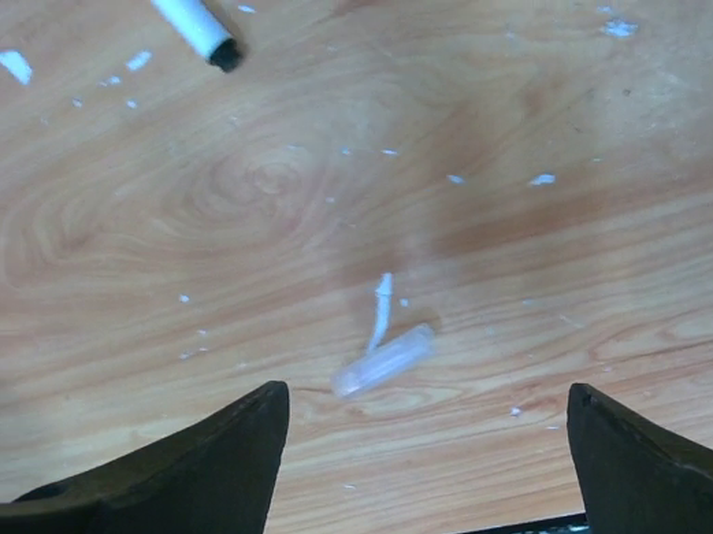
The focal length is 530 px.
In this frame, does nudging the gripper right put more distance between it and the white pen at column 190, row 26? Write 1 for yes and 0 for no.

1

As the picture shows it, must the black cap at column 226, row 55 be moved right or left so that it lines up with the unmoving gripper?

right

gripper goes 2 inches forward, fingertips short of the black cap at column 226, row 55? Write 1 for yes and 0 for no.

1

